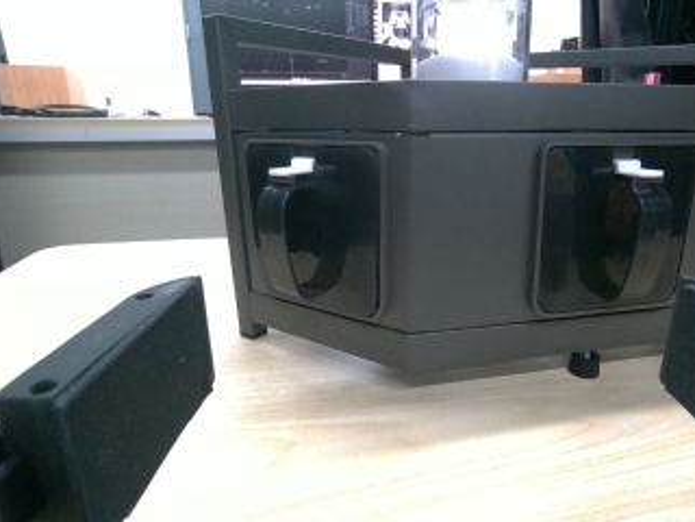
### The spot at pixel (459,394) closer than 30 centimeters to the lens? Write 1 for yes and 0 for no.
1

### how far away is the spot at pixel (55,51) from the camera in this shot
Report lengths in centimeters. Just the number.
343

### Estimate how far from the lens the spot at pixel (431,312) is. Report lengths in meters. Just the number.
0.18

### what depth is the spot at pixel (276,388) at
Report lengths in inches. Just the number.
8

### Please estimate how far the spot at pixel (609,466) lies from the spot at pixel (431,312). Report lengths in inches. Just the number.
3

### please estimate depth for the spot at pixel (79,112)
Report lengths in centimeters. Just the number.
159

